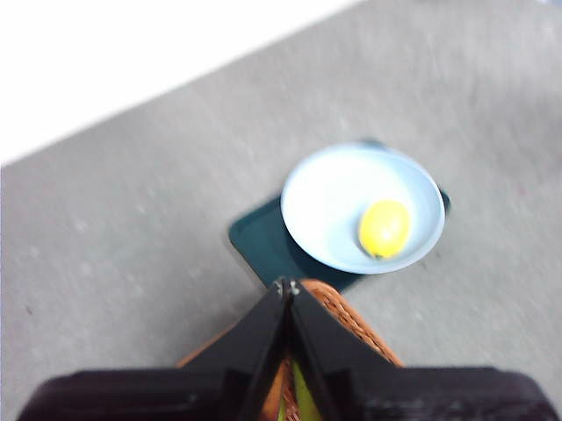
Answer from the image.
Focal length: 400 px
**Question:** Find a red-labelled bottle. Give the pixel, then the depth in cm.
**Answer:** Can't see any red-labelled bottle.

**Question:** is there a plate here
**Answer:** Yep.

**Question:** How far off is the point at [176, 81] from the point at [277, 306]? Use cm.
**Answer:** 70.4

